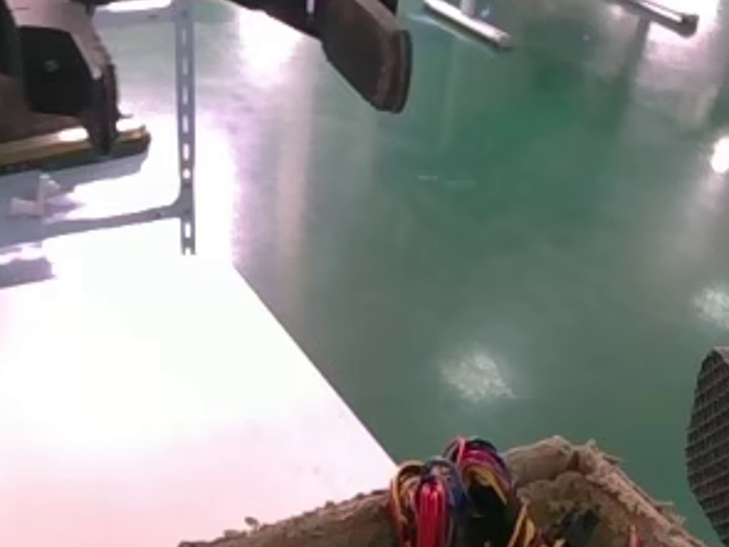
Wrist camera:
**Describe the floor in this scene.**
Shiny green floor

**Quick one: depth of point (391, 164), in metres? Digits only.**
2.99

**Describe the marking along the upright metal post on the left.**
It has a row of evenly spaced slots running down its length.

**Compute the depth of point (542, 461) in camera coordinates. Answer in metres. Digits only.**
0.51

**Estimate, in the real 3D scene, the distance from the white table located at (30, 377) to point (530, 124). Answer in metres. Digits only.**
2.49

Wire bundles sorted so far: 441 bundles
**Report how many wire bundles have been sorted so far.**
441 bundles

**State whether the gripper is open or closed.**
It can't be told for sure, as no clear pair of gripper fingers is in view.

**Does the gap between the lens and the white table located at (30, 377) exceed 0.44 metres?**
Yes

